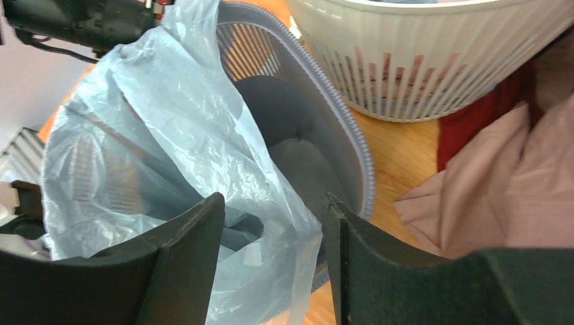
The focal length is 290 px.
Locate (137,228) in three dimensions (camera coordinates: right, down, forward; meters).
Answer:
(-0.133, 0.061, 0.262)

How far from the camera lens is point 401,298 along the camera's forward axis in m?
0.054

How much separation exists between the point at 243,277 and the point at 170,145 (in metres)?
0.099

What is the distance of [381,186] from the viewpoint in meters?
0.460

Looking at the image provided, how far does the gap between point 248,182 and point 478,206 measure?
35.2 centimetres

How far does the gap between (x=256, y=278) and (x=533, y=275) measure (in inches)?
6.23

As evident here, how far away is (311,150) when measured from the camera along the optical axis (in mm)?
480

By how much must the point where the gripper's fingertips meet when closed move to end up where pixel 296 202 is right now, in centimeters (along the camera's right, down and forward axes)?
(1.3, 0.4, 1.4)

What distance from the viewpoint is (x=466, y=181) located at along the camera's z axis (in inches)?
15.10

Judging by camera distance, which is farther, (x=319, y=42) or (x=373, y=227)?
(x=319, y=42)

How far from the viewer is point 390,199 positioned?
452mm

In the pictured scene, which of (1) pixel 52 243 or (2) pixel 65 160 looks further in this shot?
(2) pixel 65 160

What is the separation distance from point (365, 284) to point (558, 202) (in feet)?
0.827

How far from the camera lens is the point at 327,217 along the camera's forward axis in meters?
0.128

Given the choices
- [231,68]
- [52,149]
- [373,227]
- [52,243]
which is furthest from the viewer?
[231,68]

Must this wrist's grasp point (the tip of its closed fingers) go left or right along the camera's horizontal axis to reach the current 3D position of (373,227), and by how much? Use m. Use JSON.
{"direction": "right", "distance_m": 0.036}

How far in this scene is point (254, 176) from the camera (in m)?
0.176

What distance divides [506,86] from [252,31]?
0.397 meters

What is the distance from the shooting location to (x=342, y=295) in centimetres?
9.7

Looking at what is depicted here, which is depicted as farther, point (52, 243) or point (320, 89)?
point (52, 243)

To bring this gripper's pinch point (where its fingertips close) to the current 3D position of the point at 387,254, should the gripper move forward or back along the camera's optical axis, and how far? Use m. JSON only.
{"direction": "back", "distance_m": 0.077}

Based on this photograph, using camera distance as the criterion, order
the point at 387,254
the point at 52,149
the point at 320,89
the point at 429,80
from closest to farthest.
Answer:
the point at 387,254 < the point at 320,89 < the point at 52,149 < the point at 429,80

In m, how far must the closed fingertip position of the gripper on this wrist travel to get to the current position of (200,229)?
0.050

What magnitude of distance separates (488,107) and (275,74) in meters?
0.340

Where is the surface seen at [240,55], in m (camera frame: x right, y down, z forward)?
(-0.045, -0.108, 0.300)

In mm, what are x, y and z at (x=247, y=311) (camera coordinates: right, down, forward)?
(-22, 91, 175)

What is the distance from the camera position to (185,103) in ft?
0.689
